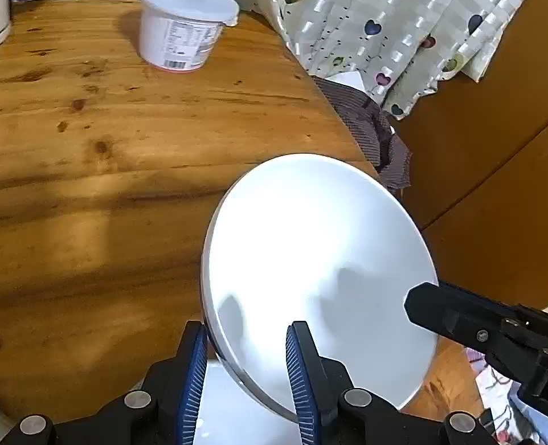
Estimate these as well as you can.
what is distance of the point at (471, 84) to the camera 83.2 centimeters
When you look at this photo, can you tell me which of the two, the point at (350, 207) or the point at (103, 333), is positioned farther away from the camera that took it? the point at (103, 333)
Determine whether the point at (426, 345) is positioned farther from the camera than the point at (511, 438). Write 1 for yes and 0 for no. 0
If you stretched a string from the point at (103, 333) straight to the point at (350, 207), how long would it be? 17.6 centimeters
